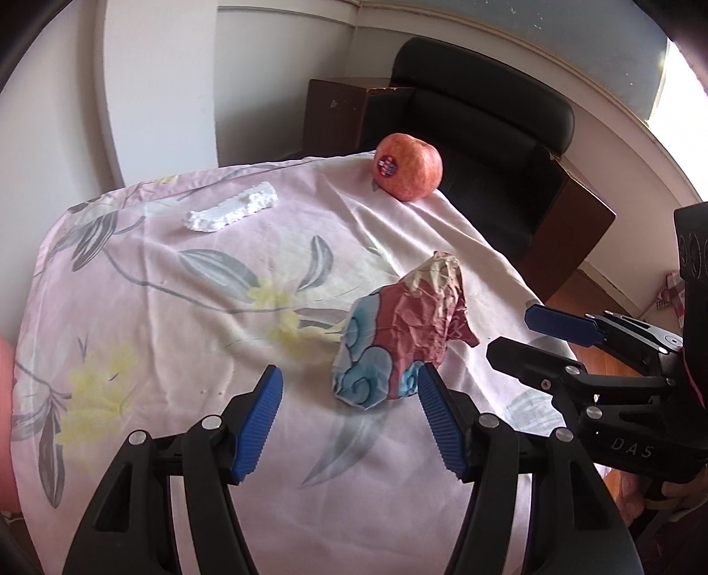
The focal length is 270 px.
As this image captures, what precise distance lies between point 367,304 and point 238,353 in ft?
0.284

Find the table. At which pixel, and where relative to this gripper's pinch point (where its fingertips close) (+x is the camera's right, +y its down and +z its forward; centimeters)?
(155, 309), offset (-14.6, -2.7, 3.4)

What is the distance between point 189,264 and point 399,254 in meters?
0.182

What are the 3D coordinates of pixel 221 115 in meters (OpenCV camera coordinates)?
(-0.463, -0.655, 0.722)

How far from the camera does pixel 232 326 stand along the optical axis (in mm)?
170

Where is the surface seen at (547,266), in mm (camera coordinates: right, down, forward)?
(546, -91, 615)

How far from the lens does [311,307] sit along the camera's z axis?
19.3 cm

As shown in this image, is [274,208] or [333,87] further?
[333,87]

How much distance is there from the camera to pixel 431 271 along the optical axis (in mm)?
151

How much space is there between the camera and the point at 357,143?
0.662 meters

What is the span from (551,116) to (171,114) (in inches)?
47.70

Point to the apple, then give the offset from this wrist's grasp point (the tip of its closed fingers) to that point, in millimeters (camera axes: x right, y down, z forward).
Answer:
[407,166], offset (59, -173, 127)

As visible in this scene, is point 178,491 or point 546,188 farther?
point 546,188

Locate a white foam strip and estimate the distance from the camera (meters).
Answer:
(232, 208), 0.228 meters

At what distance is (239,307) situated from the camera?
180 mm

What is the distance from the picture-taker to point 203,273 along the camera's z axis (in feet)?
0.626

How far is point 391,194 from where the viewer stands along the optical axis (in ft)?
0.951

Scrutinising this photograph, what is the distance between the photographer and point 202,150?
536 millimetres

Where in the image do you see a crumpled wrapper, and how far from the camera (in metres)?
(405, 336), 0.147 metres

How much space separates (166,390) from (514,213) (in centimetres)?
84.3

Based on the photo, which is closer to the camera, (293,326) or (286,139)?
(293,326)
